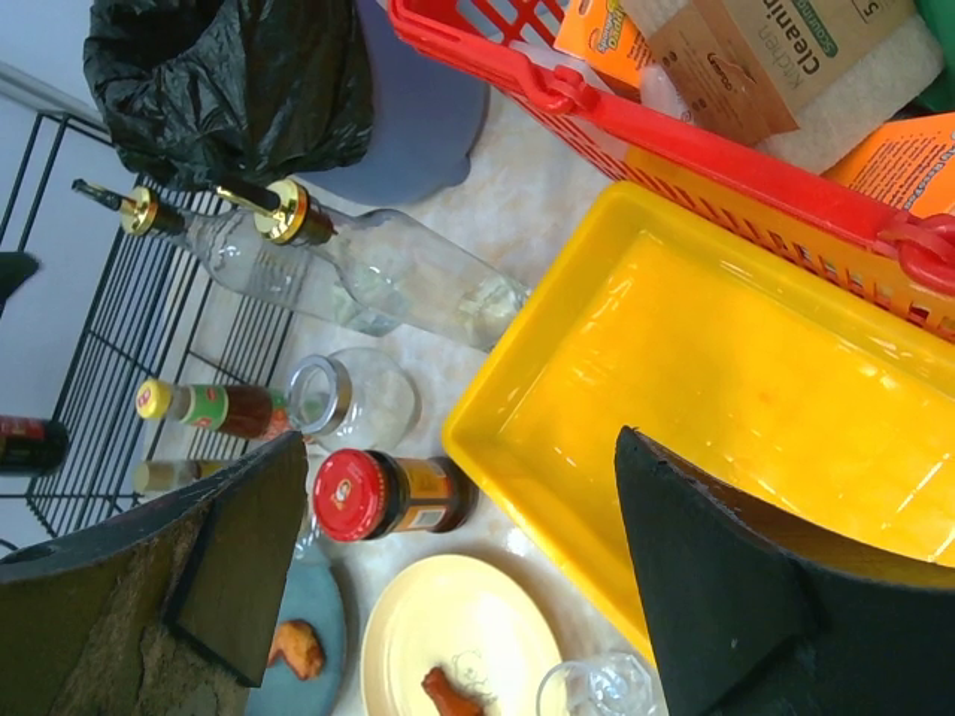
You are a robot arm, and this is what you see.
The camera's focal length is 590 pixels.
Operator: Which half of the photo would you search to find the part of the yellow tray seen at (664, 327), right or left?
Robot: right
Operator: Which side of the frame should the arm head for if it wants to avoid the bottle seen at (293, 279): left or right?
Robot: right
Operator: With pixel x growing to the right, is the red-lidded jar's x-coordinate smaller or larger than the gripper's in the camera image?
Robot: smaller
